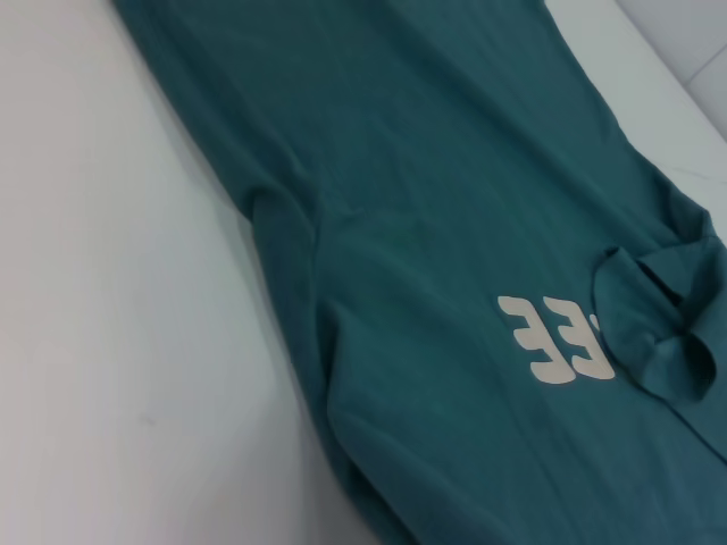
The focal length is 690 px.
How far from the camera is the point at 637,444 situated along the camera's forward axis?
1.207 ft

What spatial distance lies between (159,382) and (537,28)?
0.61 metres

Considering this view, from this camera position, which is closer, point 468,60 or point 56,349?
point 56,349

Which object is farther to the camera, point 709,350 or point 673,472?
point 709,350

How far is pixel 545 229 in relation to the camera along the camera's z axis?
1.505 feet

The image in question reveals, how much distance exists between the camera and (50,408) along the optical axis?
0.21m

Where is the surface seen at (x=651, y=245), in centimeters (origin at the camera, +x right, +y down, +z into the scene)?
(22.0, -2.3, 52.1)

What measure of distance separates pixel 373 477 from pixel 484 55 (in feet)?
1.46

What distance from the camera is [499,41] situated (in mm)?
635

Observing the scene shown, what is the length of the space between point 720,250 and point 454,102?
0.787 ft

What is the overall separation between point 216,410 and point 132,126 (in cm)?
13.8

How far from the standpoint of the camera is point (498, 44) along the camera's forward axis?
62.7 cm

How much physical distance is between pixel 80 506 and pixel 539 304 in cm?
27.5

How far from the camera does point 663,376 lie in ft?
1.38

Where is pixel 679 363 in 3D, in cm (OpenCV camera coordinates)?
(20.2, 5.4, 43.7)

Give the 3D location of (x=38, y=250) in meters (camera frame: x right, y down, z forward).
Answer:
(-0.111, -0.009, 0.243)

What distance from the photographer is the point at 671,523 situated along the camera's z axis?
0.34 meters

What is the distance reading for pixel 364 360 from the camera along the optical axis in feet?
0.94

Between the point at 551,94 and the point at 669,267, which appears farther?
the point at 551,94

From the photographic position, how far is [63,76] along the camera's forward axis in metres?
0.30

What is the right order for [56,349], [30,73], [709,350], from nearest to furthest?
1. [56,349]
2. [30,73]
3. [709,350]

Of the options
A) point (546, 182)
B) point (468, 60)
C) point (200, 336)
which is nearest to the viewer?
point (200, 336)

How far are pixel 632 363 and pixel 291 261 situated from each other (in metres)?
0.23
